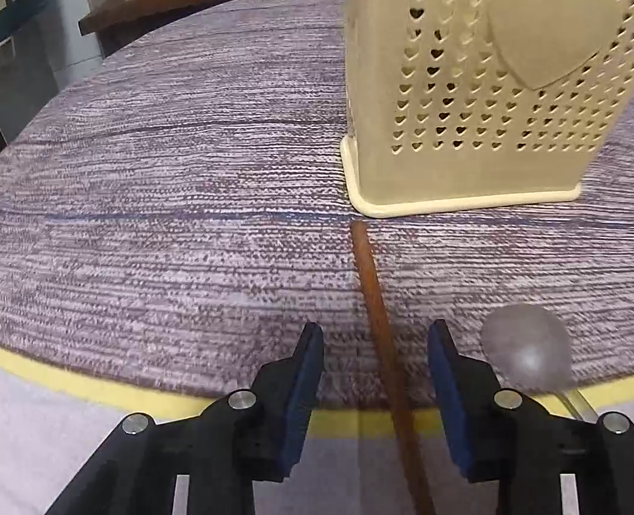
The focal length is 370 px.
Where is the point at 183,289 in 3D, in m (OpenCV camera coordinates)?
(-0.058, 0.014, 0.152)

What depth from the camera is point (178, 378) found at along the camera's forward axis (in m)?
0.13

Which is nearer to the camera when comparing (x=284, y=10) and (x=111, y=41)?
(x=284, y=10)

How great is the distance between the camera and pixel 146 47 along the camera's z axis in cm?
31.9

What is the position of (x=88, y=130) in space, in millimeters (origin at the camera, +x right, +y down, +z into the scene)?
(-183, -93, 235)

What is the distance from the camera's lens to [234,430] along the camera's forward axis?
2.88 inches

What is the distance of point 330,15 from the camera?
0.33 m

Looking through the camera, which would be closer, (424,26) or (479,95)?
(424,26)

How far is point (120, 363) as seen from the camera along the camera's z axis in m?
0.13

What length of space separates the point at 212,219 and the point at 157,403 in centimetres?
9.0

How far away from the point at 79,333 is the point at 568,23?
23.3cm

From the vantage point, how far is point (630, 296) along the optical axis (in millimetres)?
130

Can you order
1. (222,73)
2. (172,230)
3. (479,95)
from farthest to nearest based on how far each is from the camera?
(222,73)
(172,230)
(479,95)

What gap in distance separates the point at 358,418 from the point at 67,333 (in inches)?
5.34

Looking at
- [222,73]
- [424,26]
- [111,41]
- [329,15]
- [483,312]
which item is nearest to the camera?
[424,26]

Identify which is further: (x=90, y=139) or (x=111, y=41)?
(x=111, y=41)

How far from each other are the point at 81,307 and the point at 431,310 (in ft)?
0.52

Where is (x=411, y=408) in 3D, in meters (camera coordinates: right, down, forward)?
(0.031, 0.053, 0.118)

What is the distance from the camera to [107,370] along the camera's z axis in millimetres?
132

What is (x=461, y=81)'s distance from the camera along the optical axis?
0.11m

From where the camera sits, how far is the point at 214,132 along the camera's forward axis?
8.41 inches

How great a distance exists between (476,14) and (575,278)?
124 millimetres

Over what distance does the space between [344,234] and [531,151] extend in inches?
3.70
